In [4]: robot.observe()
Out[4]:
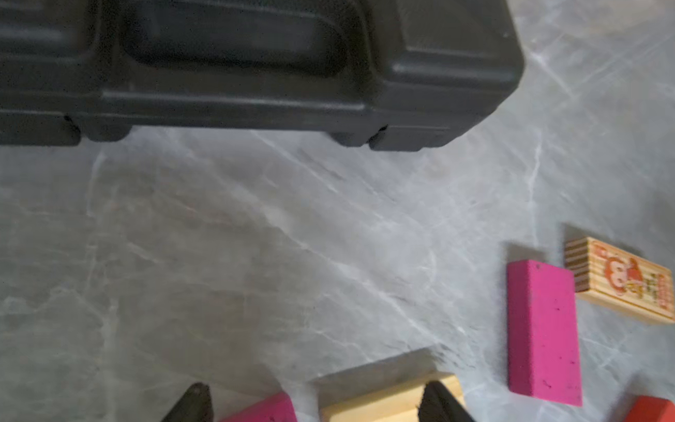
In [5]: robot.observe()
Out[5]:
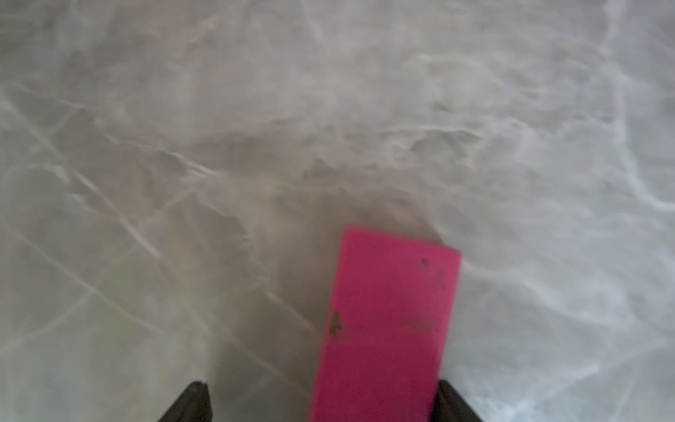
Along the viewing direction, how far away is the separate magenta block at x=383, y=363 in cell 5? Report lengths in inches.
3 inches

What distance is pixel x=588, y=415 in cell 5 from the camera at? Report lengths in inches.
4 inches

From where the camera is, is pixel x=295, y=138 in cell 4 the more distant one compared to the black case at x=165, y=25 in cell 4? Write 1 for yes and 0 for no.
1

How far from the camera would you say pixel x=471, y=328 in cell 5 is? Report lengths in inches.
4 inches

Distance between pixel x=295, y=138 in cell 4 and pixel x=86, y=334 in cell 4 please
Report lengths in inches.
5 inches

